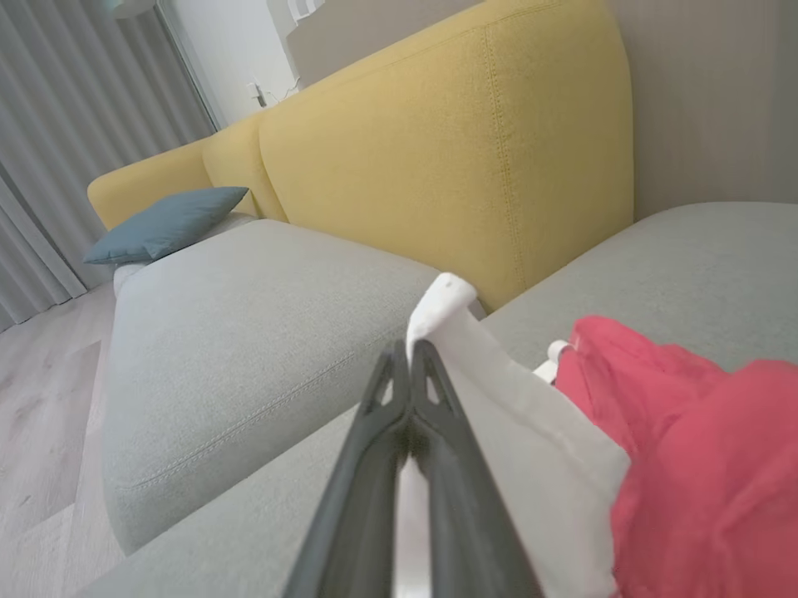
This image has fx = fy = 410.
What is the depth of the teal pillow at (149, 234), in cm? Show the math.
True size ≈ 61.3 cm
Opposite edges: (92, 263), (244, 187)
Apparent size = √((244 − 92)² + (263 − 187)²) = 170 px
Distance = focal length × true size ÷ apparent size = 410 × 61.3 ÷ 170 = 147.8 cm
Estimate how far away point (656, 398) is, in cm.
24.4
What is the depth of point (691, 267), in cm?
40.2
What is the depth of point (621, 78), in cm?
57.9
